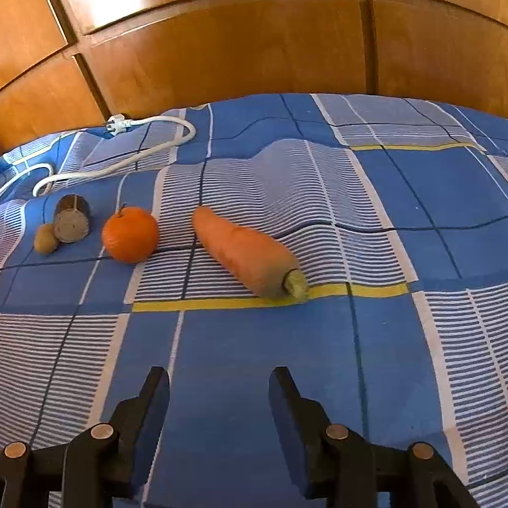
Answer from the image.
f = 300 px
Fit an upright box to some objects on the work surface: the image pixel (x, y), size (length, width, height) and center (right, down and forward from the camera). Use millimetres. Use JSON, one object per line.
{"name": "orange carrot", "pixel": [268, 269], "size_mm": [96, 25, 24], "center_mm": [-9, -1, 168]}

